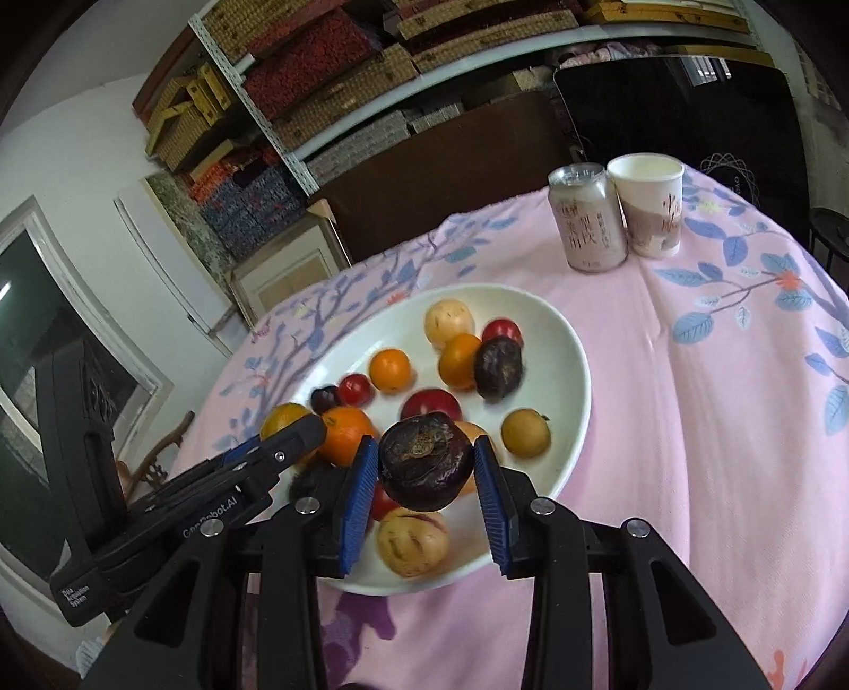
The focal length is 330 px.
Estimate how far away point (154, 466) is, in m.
0.797
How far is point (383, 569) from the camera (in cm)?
15.9
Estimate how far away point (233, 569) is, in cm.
5.6
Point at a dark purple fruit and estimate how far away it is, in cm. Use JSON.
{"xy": [424, 463], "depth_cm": 11.4}
